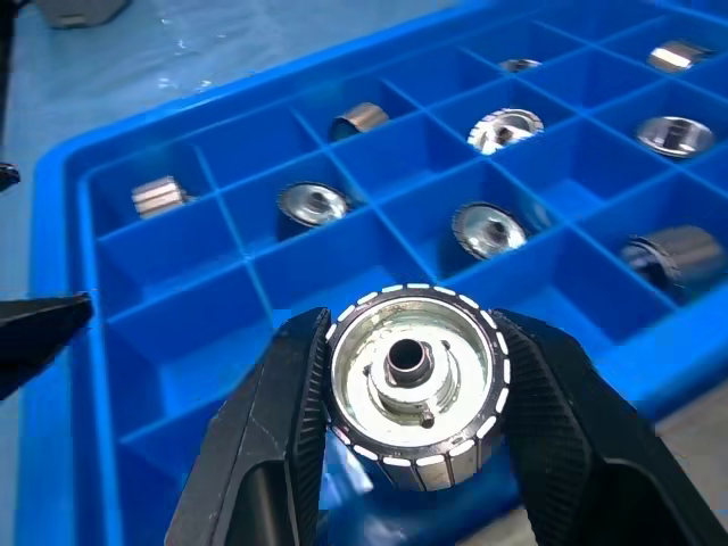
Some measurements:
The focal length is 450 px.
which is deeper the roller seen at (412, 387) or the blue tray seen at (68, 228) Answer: The blue tray
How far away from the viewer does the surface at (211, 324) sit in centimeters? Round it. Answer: ~18 cm
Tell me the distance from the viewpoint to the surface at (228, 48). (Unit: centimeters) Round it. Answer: ~44 cm
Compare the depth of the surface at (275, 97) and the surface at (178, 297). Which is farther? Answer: The surface at (275, 97)
